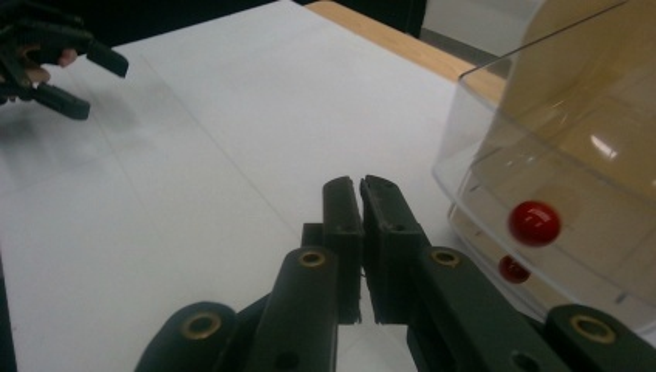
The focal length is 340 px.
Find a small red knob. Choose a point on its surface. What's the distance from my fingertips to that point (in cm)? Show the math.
Where the fingertips would meet: pixel (354, 205), depth: about 11.2 cm
Small red knob: pixel (534, 220), depth: about 11.9 cm
Ahead = object depth - fingertip depth = 11.9 - 11.2 = 0.7 cm
Right of the fingertips: about 6.5 cm
Down from the fingertips: about 0.6 cm
Distance = sqrt(ahead^2 + right^2 + down^2) = sqrt(0.7^2 + 6.5^2 + 0.6^2) = 6.6 cm
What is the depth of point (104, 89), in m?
0.430
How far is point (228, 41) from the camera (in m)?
0.521
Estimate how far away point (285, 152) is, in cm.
35.4
